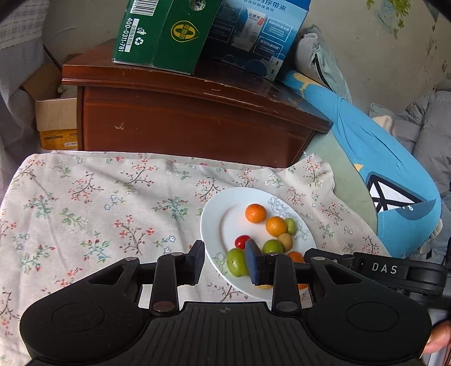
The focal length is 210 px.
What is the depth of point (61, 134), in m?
0.349
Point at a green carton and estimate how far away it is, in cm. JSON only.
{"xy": [163, 31], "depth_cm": 19.2}
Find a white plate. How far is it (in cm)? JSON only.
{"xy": [223, 225], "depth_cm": 30.8}
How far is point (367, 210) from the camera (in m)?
0.318
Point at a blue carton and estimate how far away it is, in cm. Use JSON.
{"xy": [254, 31], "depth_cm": 40.3}
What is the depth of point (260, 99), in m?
0.303
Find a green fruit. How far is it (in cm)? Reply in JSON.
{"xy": [237, 262], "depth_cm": 23.9}
